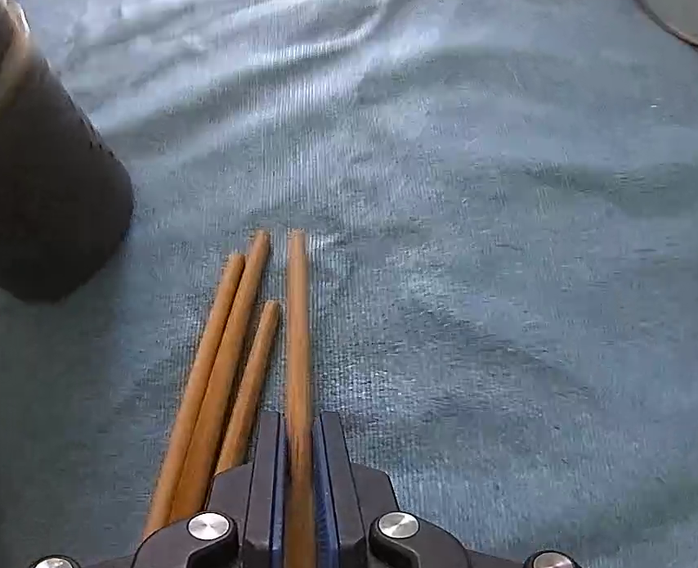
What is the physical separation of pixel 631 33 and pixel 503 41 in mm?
68

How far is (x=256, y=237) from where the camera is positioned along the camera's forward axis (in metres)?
0.17

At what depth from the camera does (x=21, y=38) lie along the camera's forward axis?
116 millimetres

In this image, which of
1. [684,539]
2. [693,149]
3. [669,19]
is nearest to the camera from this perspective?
[684,539]

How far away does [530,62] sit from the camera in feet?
0.61

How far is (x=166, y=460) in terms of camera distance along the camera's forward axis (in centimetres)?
13.2

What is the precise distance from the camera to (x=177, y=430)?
13.6 centimetres

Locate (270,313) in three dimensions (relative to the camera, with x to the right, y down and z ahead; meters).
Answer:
(-0.024, 0.009, 0.153)

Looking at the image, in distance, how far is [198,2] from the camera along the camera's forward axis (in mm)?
258

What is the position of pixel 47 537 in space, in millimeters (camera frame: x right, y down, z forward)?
(-98, 84, 129)

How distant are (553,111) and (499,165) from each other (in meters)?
0.04

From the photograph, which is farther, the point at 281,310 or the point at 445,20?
the point at 445,20

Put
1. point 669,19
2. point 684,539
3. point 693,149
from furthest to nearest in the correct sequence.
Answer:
point 669,19 > point 693,149 > point 684,539

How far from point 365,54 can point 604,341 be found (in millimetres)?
151

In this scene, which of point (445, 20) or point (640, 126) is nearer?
point (640, 126)

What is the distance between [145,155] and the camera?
0.656ft

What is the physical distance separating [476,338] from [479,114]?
8.9 cm

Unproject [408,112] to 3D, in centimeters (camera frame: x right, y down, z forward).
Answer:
(2.4, -6.5, 18.3)

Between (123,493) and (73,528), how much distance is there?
0.02 metres

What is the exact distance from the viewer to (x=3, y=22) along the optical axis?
10.5 centimetres

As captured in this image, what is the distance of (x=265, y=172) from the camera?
0.18 meters

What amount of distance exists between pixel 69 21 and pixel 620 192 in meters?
0.37

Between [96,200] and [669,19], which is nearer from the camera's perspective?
[96,200]
